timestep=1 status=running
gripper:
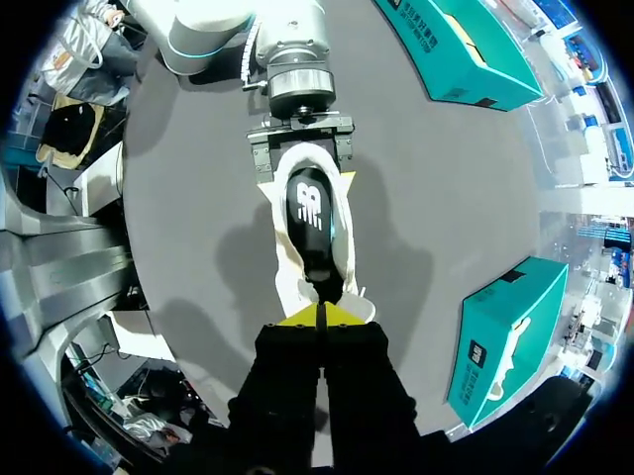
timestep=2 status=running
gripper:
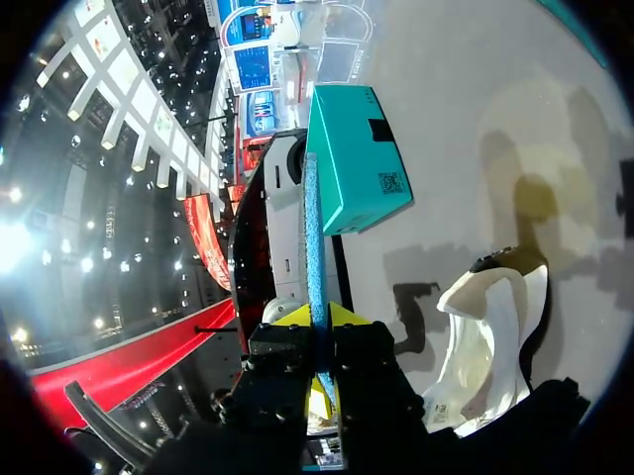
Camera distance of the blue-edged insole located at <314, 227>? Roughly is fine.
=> 106 millimeters
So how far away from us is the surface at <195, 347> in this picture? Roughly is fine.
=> 4847 millimeters
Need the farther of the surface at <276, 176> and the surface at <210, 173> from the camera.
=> the surface at <210, 173>
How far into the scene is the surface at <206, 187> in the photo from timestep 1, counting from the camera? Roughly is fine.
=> 284 millimeters
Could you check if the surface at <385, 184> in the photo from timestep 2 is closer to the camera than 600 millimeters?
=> yes
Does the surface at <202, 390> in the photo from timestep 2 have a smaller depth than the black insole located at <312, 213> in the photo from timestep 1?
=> no
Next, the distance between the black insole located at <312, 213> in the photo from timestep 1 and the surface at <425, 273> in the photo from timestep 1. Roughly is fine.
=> 222 millimeters
